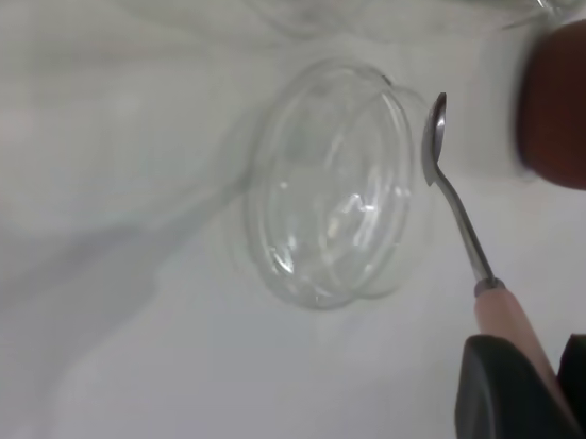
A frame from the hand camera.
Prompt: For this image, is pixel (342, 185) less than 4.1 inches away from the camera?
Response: No.

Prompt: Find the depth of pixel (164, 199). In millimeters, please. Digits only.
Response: 190

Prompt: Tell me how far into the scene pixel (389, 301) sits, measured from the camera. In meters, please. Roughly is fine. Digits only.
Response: 0.30

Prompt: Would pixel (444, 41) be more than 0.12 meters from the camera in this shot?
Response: Yes.

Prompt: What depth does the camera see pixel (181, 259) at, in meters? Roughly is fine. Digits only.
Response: 0.20

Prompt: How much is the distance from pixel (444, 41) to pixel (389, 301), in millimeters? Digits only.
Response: 119

